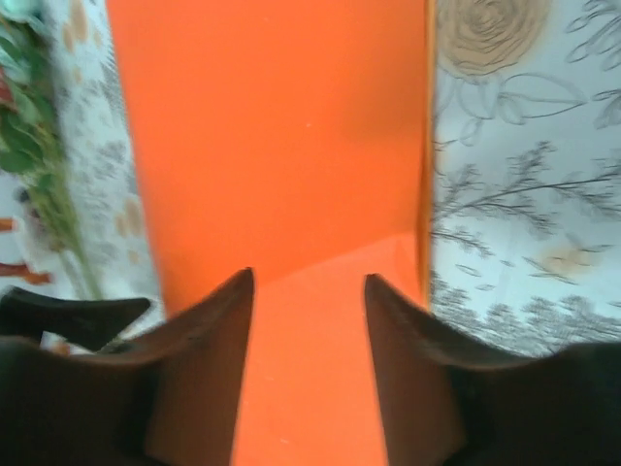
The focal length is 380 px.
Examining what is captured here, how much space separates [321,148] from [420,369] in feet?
0.472

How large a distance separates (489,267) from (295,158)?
113 mm

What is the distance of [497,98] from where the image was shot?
0.137m

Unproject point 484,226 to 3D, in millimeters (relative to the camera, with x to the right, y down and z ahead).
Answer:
(69, -2, 152)

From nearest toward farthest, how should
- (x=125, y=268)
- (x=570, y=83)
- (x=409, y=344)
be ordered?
(x=409, y=344)
(x=570, y=83)
(x=125, y=268)

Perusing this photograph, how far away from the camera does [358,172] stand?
0.186 metres

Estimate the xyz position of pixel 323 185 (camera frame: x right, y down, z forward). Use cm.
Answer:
(0.6, -2.4, 20.3)

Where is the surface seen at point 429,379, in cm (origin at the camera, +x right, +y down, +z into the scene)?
(2.0, 2.6, 6.6)

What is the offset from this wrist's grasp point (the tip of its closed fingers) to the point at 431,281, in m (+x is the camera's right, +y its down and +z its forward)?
(0.056, 0.004, 0.025)

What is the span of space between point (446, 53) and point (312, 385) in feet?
0.688

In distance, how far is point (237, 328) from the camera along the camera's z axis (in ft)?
0.379

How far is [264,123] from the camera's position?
22.0 cm

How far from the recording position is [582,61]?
0.389 feet

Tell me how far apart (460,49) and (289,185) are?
112 millimetres

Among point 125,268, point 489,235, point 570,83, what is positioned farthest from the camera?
point 125,268

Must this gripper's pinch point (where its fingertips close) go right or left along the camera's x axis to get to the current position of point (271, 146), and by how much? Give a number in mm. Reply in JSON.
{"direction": "left", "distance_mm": 22}

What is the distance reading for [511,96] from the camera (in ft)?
0.440

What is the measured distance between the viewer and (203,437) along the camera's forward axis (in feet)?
0.269

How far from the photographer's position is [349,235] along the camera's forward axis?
20.0 centimetres

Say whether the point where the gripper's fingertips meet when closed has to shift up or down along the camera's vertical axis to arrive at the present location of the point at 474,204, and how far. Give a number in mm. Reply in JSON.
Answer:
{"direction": "up", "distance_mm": 30}

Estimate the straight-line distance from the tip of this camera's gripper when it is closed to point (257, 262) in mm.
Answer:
117

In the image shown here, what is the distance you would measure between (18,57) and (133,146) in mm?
198

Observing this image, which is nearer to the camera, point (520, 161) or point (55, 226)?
point (520, 161)

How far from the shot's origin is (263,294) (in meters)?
0.266

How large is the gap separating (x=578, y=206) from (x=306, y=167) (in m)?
0.125

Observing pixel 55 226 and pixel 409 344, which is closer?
pixel 409 344

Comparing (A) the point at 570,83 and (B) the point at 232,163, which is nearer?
(A) the point at 570,83
